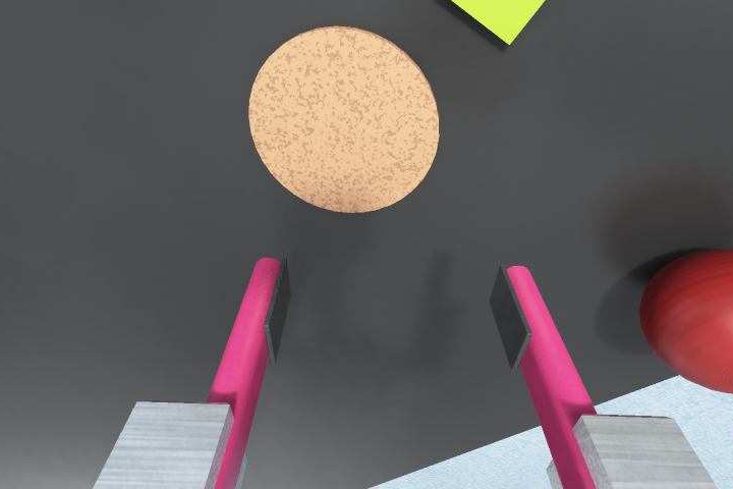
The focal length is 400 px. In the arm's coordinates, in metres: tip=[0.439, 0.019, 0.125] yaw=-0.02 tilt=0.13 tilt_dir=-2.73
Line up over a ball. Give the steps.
Ball: pixel (724, 321)
Spot straight below the gripper: (405, 163)
Error right in the picture ~ 0.137 m
Error up in the picture ~ -0.033 m
Picture right, in the arm's axes = (cos(yaw), sin(yaw)) = (cos(-0.02), sin(-0.02)) = (1.000, -0.020)
Picture up, in the arm's axes = (-sin(yaw), cos(yaw)) = (0.020, 1.000)
Move = error right * picture right + error up * picture up = 0.137 * (1.000, -0.020) + (-0.033) * (0.020, 1.000) = (0.136, -0.036) m
New position = tip + move = (0.439, 0.019) + (0.136, -0.036) = (0.575, -0.017) m
Distance to move = sqrt(0.136**2 + (-0.036)**2) = 0.141 m
Lined up before moving (within 0.02 m)? 0.141 >= 0.02, so no
